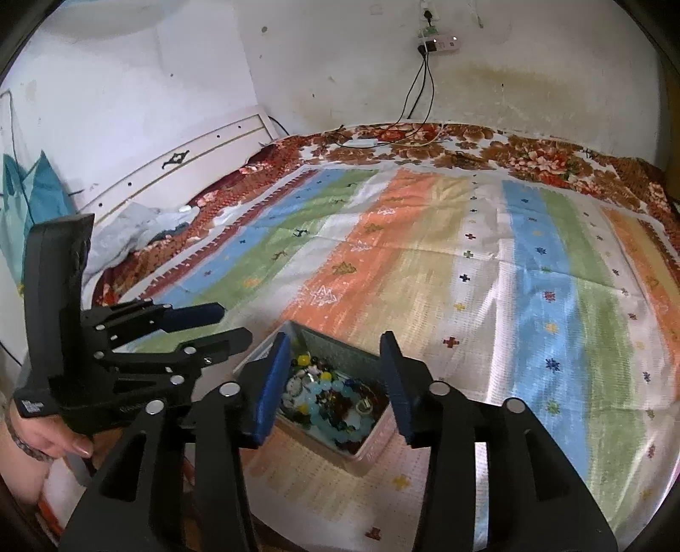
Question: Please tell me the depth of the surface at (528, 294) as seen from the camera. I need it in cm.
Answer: 30.6cm

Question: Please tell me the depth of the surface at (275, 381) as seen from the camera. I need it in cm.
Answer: 9.1cm

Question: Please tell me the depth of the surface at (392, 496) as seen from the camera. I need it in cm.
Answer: 16.2cm

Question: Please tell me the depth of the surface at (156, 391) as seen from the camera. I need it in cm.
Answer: 8.9cm

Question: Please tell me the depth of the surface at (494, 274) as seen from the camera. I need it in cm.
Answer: 34.8cm

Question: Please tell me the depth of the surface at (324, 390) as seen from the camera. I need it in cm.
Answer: 24.8cm

